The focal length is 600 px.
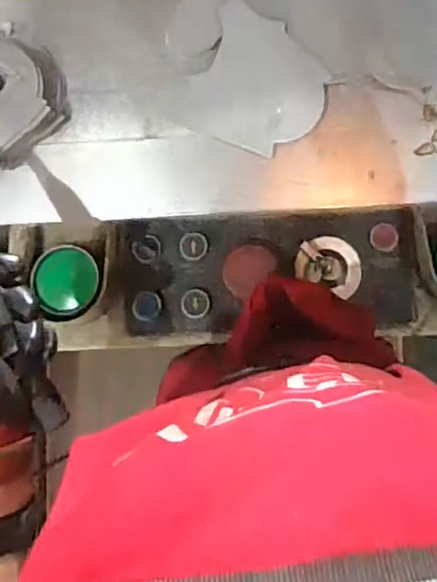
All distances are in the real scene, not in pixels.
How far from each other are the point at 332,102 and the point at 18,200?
0.326m

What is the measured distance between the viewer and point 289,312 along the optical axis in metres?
0.523

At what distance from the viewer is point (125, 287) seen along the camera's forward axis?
0.636 m

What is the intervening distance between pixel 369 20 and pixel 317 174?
0.152 meters

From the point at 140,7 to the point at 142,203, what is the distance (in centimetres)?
19.0

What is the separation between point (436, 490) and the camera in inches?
9.77

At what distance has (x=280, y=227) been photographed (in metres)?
0.626

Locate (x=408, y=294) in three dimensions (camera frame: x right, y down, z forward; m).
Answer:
(0.194, 0.001, 0.617)

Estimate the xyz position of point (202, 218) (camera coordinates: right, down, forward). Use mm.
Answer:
(-17, -78, 632)

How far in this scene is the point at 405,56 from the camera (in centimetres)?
51.8

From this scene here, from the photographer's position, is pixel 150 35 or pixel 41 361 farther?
pixel 150 35

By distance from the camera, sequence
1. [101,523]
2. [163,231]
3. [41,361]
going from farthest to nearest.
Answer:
[163,231], [41,361], [101,523]

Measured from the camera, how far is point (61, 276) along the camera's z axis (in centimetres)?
65.4

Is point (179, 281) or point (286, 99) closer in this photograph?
point (286, 99)

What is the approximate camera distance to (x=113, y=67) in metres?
0.542

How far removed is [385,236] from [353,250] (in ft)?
0.118

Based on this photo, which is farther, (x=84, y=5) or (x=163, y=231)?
(x=163, y=231)

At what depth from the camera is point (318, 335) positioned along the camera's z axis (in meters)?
0.523

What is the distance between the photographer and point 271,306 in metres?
0.524

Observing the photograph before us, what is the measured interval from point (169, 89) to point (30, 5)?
6.31 inches

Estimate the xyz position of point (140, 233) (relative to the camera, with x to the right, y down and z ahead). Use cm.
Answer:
(-8.1, -6.2, 62.8)

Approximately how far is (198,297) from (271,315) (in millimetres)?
123

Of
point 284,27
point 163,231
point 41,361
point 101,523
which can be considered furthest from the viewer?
point 163,231
